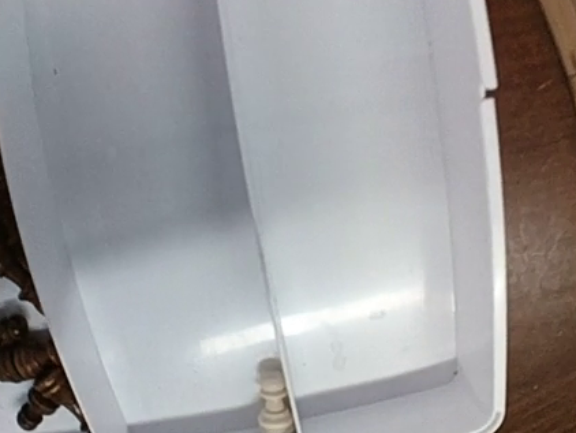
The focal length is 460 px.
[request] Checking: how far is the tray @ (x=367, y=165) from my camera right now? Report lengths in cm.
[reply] Roughly 17.6 cm.
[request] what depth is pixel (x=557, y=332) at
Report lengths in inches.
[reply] Roughly 8.0 in.
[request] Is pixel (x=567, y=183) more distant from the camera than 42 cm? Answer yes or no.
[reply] No.
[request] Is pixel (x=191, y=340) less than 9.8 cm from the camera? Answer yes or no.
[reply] No.
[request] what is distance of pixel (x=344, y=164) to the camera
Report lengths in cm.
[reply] Roughly 17.5 cm.
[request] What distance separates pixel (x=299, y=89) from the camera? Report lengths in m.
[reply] Roughly 0.169 m.
